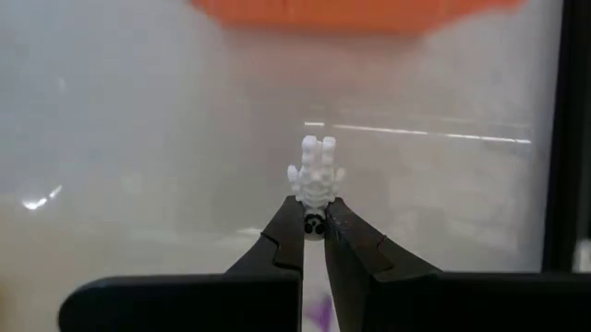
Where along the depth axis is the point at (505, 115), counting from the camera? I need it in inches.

Around 6.9 in.

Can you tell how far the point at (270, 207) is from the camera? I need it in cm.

Approximately 17.6 cm.

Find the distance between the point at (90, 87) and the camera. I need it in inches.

Somewhere near 6.8 in.

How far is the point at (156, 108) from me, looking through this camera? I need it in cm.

That's 17.3 cm.

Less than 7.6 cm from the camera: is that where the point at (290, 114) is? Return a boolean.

False

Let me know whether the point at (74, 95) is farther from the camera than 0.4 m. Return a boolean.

False

